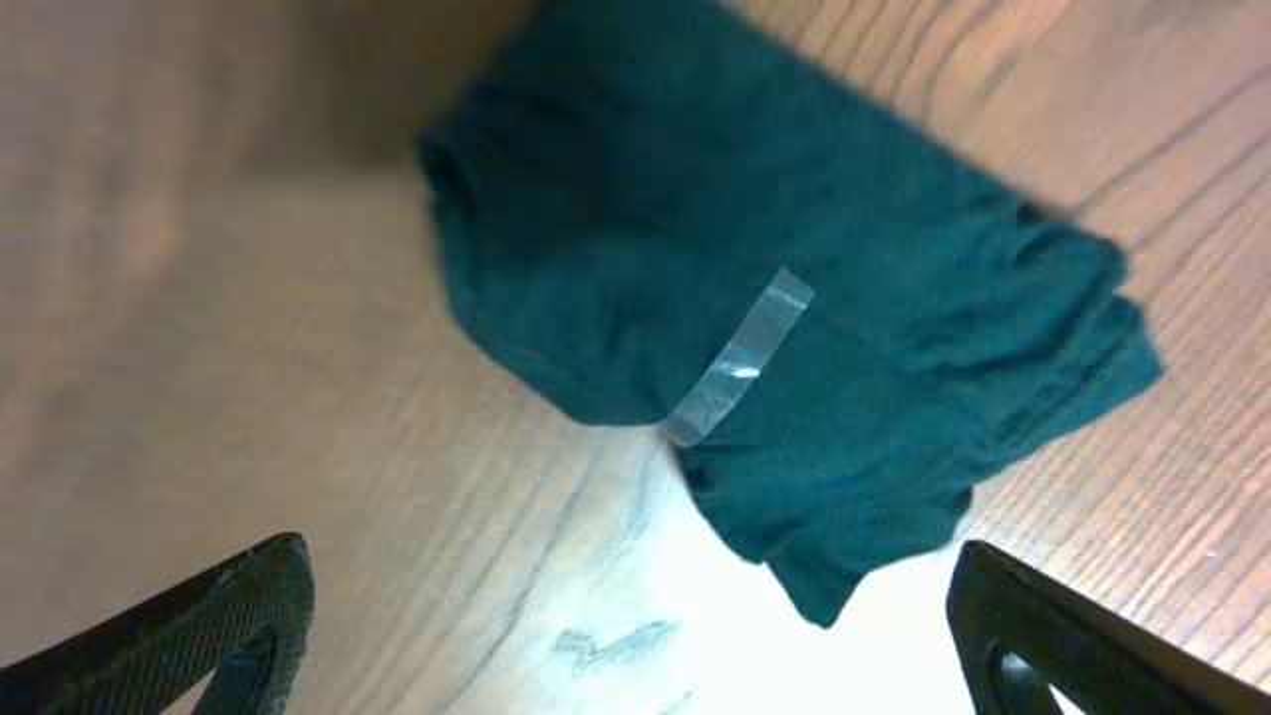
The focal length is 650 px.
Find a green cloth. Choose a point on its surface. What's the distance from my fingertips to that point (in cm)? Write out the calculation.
Where the fingertips would meet: at (628, 591), depth: about 9.5 cm
Green cloth: at (660, 165), depth: about 18.7 cm
Ahead = object depth - fingertip depth = 18.7 - 9.5 = 9.2 cm
Right of the fingertips: about 0.9 cm
Down from the fingertips: about -9.0 cm
Distance = sqrt(ahead^2 + right^2 + down^2) = sqrt(9.2^2 + 0.9^2 + (-9.0)^2) = 12.9 cm
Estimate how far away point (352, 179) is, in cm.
20.1
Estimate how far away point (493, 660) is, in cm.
22.7
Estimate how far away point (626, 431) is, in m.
0.22
